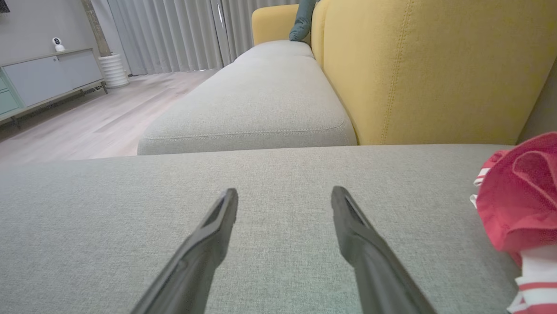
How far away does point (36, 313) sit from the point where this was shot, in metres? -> Its depth is about 0.158m.
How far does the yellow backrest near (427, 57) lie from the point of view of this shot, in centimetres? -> The camera is 39.7cm from the yellow backrest near (427, 57).
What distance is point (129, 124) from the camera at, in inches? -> Looks like 67.2in.
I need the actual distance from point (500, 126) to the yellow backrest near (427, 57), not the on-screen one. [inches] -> About 8.3in, straight-line.
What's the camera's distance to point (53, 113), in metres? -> Estimated at 2.215m.
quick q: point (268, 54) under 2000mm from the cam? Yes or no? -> Yes.
